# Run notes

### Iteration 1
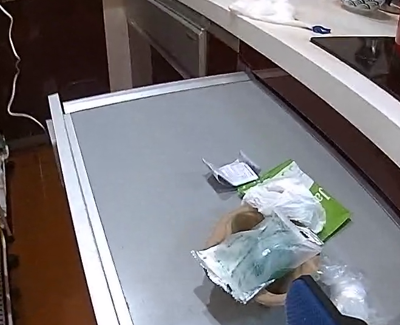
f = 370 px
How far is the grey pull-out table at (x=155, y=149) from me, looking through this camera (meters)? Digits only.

0.527


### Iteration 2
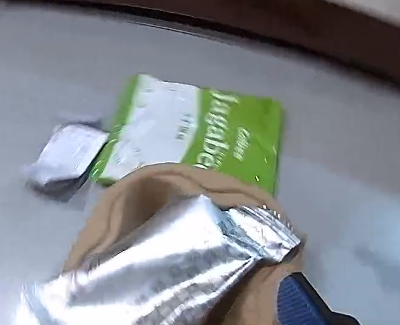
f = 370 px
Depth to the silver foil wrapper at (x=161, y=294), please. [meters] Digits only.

0.146


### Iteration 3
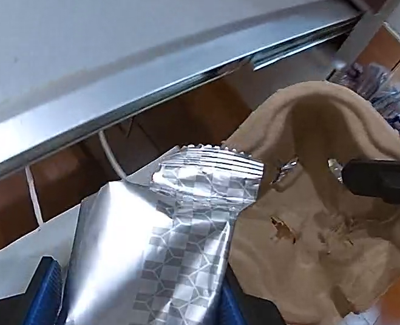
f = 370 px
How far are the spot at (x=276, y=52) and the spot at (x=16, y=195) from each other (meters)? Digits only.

0.792

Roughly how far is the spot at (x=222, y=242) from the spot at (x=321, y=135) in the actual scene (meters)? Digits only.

0.104

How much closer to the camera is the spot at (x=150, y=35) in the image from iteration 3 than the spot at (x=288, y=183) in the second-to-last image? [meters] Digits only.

0.046

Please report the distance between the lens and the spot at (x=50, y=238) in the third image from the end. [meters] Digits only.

1.258

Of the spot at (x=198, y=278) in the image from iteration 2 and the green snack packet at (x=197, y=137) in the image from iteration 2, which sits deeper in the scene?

green snack packet at (x=197, y=137) in the image from iteration 2

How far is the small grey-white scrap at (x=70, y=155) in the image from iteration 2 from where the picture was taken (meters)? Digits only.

0.249

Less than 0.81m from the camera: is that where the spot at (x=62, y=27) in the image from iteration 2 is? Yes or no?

yes

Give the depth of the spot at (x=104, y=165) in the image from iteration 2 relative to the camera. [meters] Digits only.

0.238

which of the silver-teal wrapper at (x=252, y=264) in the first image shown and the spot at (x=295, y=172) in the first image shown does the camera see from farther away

spot at (x=295, y=172) in the first image shown

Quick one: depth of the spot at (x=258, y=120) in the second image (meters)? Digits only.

0.259

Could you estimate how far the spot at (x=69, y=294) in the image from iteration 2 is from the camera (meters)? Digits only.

0.146

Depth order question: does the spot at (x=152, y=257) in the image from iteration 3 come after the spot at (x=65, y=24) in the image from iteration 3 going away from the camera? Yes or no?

no

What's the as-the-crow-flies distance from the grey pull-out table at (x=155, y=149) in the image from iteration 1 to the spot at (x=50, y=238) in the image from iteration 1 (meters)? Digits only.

0.921

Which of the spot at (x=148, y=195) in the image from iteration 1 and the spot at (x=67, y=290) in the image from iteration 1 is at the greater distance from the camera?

spot at (x=67, y=290) in the image from iteration 1

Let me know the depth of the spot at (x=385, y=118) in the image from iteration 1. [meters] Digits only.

0.403

